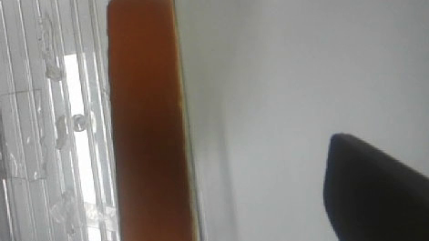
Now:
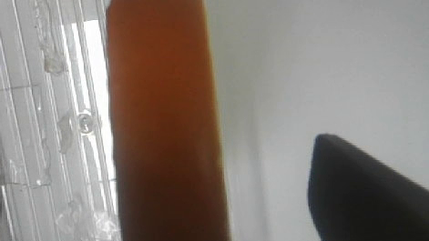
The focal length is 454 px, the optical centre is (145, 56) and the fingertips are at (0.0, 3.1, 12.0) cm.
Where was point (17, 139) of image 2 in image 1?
[19, 137]
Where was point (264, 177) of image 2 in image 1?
[231, 172]
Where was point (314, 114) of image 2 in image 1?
[274, 116]
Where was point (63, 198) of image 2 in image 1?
[57, 190]
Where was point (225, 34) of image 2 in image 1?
[197, 47]
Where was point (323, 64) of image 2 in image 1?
[281, 73]
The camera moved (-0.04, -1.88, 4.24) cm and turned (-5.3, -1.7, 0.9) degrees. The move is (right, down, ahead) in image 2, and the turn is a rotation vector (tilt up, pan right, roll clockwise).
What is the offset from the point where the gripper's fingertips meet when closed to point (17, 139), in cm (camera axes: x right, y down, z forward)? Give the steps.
Same point in image 1: (19, 137)
Lens distortion: small
With the camera's turn undone = (19, 137) rotated by (5.3, 1.7, -0.9) degrees = (36, 96)
Disparity in y = 96 - 139 = -43 px
Pixels from centre = 96 - 56 = 40 px
Depth = (focal length * move down - pixels from centre * move ahead) / disparity = (454 * (-1.88) - 40 * 4.24) / (-43) = (-853.52 - 169.6) / (-43) = -1023.12 / (-43) = 23.8 cm
Right of the camera = (x - centre x) * depth / focal length = (17 - 145) * 23.8 / 454 = -6.7 cm
Down from the camera = (y - centre y) * depth / focal length = (139 - 56) * 23.8 / 454 = 4.4 cm
Offset = (right, down, depth) - fingertips = (-6.7, 4.4, 23.8) - (0.0, 3.1, 12.0) = (-6.7, 1.3, 11.8) cm
Between the fingers? no
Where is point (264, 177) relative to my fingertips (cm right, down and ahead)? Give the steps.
Same point in image 1: (231, 172)
Lens distortion: small
With the camera's turn undone = (231, 172) rotated by (5.3, 1.7, -0.9) degrees = (245, 127)
Disparity in y = 127 - 177 = -50 px
Pixels from centre = 127 - 56 = 71 px
Depth = (focal length * move down - pixels from centre * move ahead) / disparity = (454 * (-1.88) - 71 * 4.24) / (-50) = (-853.52 - 301.04) / (-50) = -1154.56 / (-50) = 23.1 cm
Right of the camera = (x - centre x) * depth / focal length = (264 - 145) * 23.1 / 454 = 6.1 cm
Down from the camera = (y - centre y) * depth / focal length = (177 - 56) * 23.1 / 454 = 6.2 cm
Offset = (right, down, depth) - fingertips = (6.1, 6.2, 23.1) - (0.0, 3.1, 12.0) = (6.1, 3.1, 11.1) cm
Between the fingers? no
